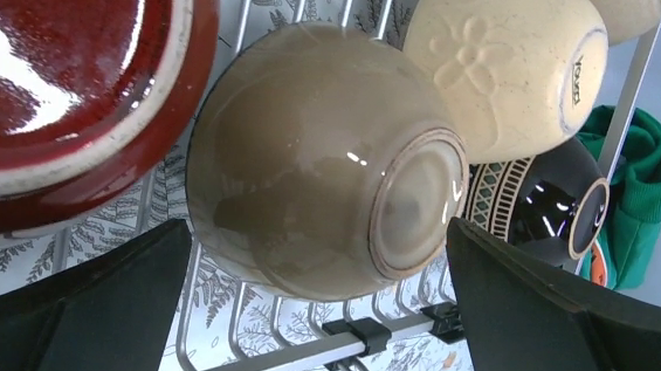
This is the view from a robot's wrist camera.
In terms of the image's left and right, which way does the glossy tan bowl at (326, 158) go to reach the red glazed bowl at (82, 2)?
Left
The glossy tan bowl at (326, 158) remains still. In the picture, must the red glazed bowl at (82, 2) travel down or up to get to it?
Down
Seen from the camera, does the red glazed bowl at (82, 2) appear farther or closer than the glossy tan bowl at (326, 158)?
Closer
